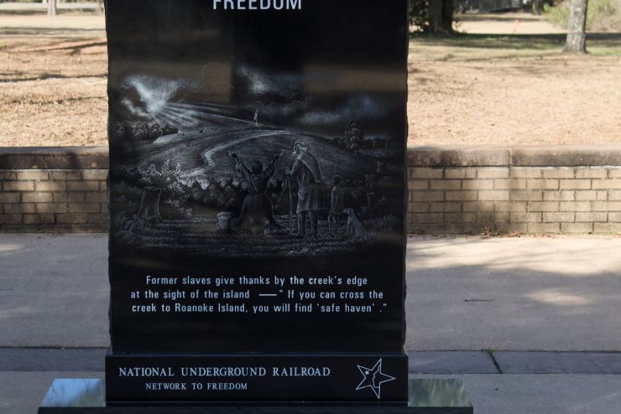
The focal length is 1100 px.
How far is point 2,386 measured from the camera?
5.47 m

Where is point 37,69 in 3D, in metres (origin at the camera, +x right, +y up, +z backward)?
(-5.43, 2.74, -21.64)

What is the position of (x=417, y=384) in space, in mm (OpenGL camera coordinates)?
(459, -763, -4801)

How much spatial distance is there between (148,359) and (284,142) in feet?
3.40

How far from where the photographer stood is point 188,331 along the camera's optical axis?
4.47 meters

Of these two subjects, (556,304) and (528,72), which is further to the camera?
(528,72)

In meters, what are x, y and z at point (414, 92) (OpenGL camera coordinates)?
(1.70, 1.88, -18.07)

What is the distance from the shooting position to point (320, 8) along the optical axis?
14.1 ft

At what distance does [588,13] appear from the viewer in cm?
4729

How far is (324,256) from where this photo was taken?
175 inches

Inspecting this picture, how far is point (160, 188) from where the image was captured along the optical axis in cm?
439

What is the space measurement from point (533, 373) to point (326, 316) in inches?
68.4

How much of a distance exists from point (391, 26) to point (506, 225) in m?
4.74

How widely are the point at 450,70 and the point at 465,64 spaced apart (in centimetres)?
210

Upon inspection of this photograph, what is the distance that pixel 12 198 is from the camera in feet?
28.3

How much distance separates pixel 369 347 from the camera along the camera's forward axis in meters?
4.50

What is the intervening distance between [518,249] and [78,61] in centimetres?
1722

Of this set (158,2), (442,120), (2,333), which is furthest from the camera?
(442,120)

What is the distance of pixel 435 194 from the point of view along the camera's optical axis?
8705 mm

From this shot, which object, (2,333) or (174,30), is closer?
(174,30)

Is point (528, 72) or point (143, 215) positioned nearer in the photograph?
point (143, 215)

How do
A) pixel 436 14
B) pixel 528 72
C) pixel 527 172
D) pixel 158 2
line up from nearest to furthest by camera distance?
pixel 158 2 → pixel 527 172 → pixel 528 72 → pixel 436 14

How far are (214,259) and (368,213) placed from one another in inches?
25.5
